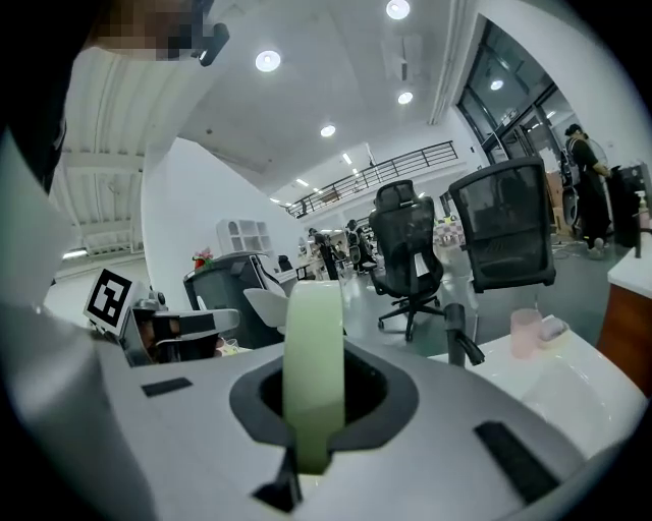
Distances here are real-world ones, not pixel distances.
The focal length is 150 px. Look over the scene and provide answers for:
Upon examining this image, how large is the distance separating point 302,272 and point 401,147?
5.87m

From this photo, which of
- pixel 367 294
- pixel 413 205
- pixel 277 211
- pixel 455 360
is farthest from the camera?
pixel 277 211

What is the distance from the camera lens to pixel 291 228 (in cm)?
438.1

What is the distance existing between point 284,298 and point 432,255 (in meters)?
1.08

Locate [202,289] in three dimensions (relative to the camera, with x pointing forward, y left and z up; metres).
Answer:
(1.010, 1.012, -0.227)

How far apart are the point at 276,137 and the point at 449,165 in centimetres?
637.2

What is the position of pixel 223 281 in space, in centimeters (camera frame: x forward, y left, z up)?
(97.0, 75.7, -14.6)

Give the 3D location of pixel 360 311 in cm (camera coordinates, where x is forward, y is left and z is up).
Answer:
(193.4, -39.9, -66.5)

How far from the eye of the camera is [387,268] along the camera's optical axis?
1.10 metres

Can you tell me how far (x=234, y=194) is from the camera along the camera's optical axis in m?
2.77

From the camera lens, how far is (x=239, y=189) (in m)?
2.93

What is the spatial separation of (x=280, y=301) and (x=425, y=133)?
284.88 inches

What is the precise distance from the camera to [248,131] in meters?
4.09

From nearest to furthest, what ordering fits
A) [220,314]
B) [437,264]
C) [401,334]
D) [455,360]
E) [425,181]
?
[220,314] < [455,360] < [437,264] < [401,334] < [425,181]

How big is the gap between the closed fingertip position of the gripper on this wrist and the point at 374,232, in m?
1.00

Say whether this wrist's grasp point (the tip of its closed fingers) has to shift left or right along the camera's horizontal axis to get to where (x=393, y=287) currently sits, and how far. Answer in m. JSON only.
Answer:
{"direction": "right", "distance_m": 0.471}

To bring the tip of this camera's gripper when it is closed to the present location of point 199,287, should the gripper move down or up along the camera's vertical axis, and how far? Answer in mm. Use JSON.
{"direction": "down", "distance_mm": 162}

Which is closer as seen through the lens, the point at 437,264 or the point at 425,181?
the point at 437,264

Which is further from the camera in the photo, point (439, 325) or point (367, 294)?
point (367, 294)

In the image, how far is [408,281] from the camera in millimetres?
1042

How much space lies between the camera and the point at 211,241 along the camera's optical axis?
2123 millimetres

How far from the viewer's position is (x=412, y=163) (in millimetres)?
4808

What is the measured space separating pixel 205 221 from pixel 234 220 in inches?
19.80

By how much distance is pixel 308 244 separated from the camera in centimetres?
509.2

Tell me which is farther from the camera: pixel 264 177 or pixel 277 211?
pixel 264 177

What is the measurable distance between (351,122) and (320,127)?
3.905 feet

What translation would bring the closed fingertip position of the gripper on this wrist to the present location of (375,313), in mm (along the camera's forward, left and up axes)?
(1617, -548, -572)
